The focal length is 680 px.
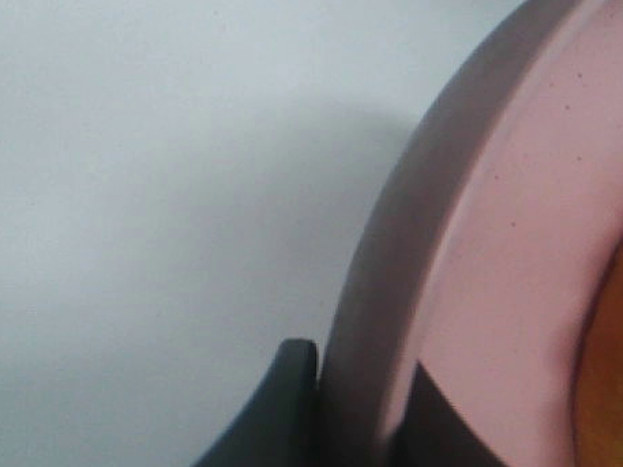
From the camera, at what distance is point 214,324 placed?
24.8 centimetres

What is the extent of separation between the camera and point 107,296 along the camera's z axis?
0.23 m

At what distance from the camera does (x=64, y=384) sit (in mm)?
222

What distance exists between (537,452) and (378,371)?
0.258 feet

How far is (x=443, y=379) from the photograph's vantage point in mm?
130

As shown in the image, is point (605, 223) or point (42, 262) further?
point (42, 262)

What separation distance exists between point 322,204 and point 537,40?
177mm

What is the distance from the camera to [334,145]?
0.868ft

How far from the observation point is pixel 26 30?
19.9cm

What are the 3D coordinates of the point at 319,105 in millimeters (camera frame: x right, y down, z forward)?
(3, -49, 259)

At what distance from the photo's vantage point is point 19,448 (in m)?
0.22

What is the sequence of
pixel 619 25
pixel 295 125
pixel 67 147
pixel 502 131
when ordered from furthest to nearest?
pixel 295 125 > pixel 67 147 > pixel 619 25 > pixel 502 131

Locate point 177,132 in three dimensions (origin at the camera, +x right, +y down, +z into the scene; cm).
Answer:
(-4.4, -3.4, 22.9)

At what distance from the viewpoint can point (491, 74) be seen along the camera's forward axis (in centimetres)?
9.4

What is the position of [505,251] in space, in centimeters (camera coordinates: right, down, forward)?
(4.0, 0.4, 13.8)

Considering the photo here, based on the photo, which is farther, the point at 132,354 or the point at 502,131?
the point at 132,354

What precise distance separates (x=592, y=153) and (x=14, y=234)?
161 mm

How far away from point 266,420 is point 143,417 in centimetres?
16.3

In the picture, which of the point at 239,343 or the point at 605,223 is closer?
the point at 605,223

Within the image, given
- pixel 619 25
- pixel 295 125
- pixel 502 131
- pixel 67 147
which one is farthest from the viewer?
pixel 295 125

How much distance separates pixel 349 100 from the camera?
267 mm

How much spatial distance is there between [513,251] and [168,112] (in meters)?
0.13
